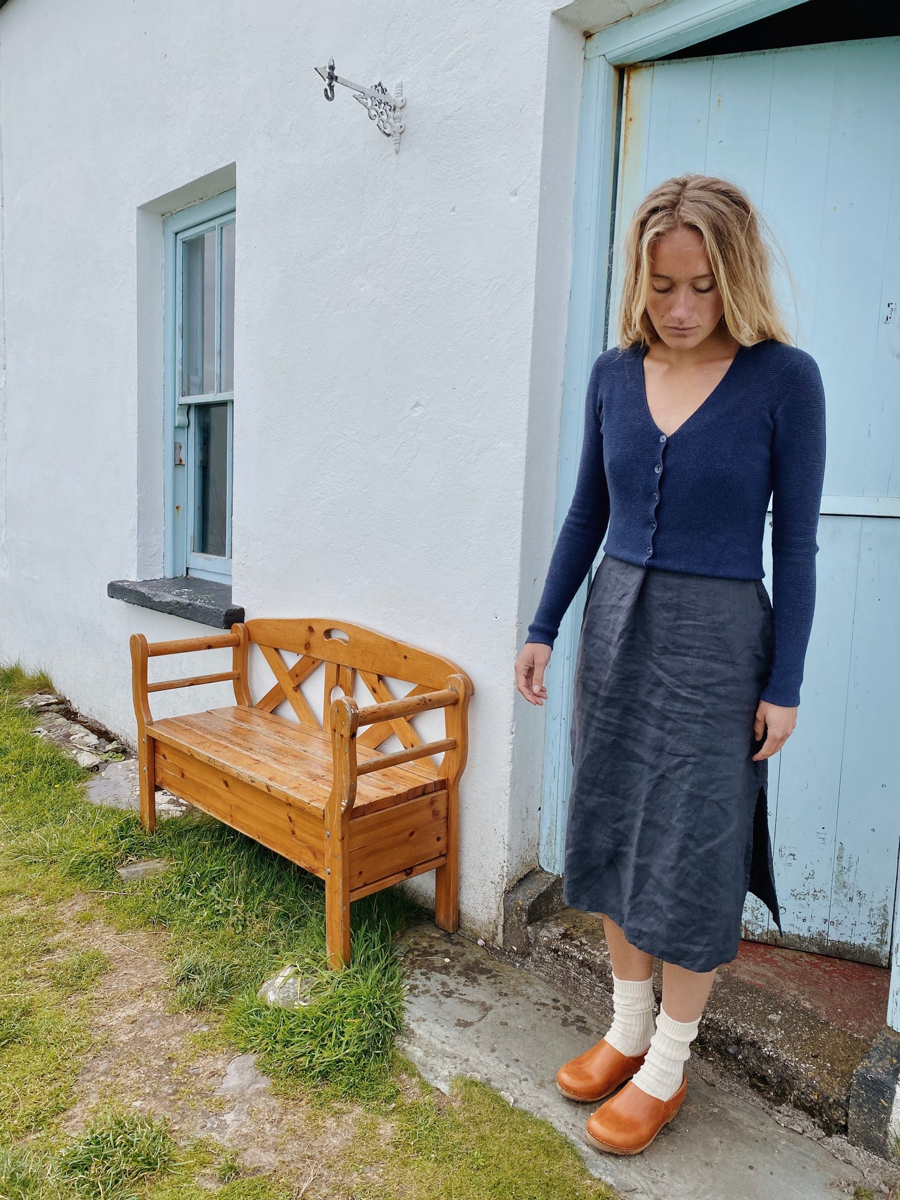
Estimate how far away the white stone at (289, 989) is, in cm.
224.4
